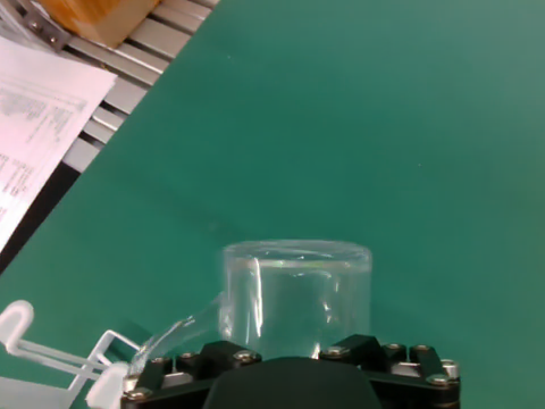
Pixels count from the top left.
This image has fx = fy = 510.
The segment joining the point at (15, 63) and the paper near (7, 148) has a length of 12 cm.
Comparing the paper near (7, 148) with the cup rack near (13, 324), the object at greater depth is the paper.
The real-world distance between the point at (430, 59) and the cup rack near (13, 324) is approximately 41 cm.
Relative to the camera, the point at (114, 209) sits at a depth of 50 cm.
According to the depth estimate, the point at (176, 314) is 45 cm from the camera.
